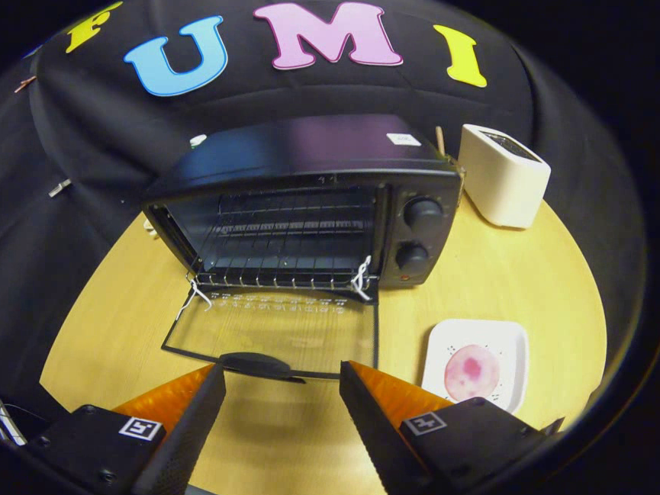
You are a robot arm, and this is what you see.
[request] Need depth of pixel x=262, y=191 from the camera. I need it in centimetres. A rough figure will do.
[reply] 21 centimetres or so.
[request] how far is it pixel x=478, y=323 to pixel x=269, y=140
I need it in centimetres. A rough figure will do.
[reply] Estimated: 37 centimetres.
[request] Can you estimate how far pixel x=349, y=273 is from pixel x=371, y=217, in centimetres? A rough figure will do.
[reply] My estimate is 8 centimetres.
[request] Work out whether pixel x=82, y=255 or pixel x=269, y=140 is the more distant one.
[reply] The farther one is pixel x=82, y=255.
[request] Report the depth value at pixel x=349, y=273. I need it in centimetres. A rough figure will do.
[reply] It's 28 centimetres away.
